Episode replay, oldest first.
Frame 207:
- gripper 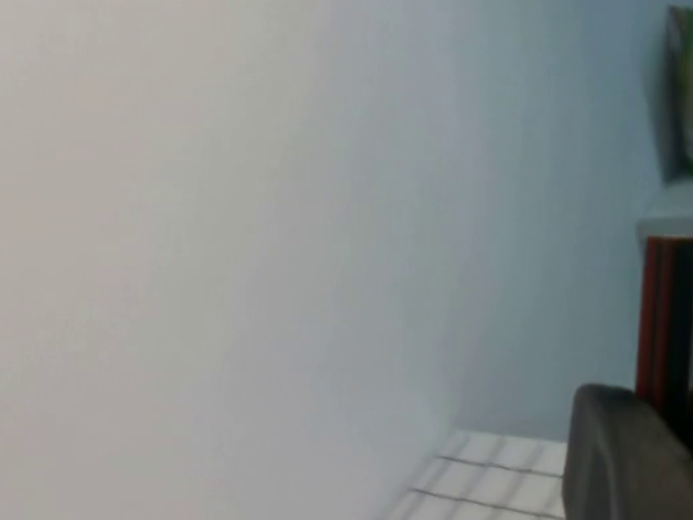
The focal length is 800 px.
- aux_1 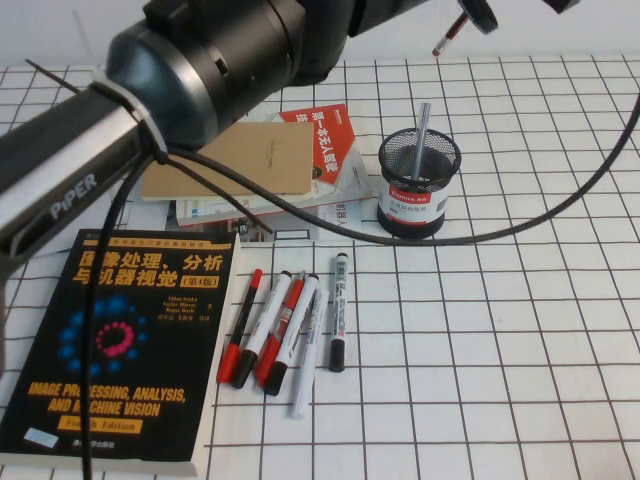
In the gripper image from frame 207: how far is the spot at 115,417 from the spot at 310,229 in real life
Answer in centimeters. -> ~20.9 centimeters
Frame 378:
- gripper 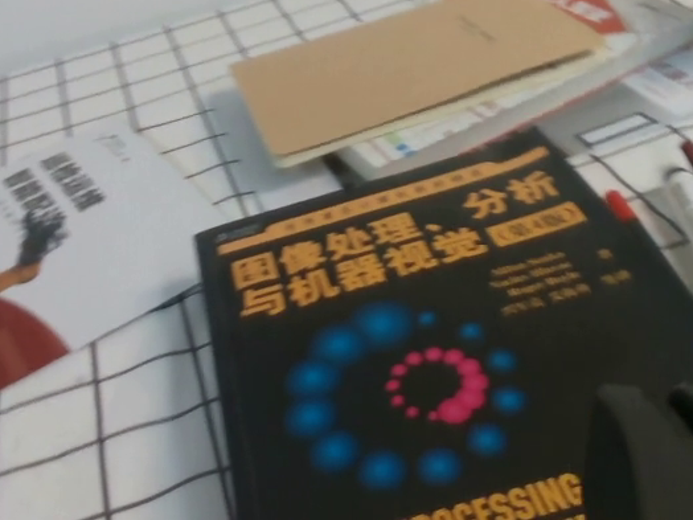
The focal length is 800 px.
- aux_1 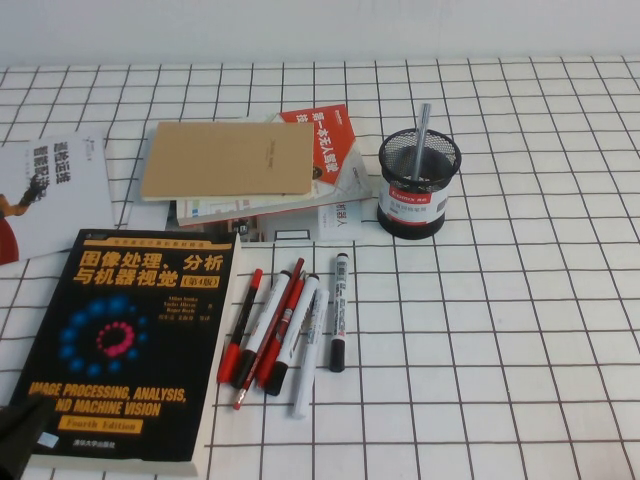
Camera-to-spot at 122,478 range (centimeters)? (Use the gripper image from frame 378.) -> ~32.6 centimeters
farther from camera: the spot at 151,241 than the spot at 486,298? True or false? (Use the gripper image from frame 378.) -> True
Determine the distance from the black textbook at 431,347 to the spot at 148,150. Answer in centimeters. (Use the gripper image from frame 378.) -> ~28.3 centimeters
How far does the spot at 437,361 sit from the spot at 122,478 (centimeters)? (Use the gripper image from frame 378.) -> ~13.7 centimeters
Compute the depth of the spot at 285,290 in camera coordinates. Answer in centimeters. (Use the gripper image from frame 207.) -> ~60.1 centimeters
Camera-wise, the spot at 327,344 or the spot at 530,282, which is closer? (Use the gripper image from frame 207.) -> The spot at 327,344
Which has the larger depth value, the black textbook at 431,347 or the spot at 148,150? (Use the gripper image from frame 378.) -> The spot at 148,150
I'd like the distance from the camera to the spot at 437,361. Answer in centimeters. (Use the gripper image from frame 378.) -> ~30.5 centimeters
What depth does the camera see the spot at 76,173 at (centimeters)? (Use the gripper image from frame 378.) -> ~51.3 centimeters
